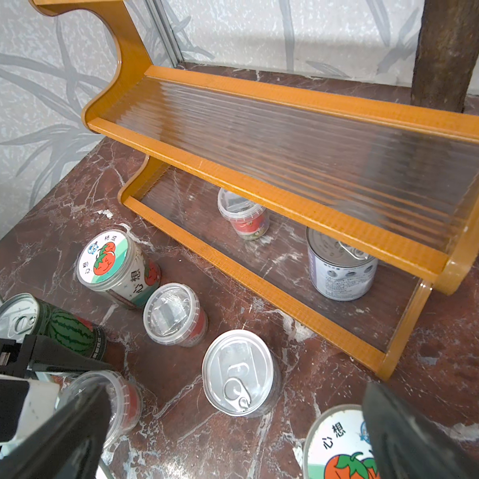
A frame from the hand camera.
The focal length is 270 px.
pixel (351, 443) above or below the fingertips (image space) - below
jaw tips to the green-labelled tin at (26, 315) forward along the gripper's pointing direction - 18.0 cm
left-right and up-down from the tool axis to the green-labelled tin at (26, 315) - 24.5 cm to the left; 12.4 cm down
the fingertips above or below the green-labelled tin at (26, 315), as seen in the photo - below
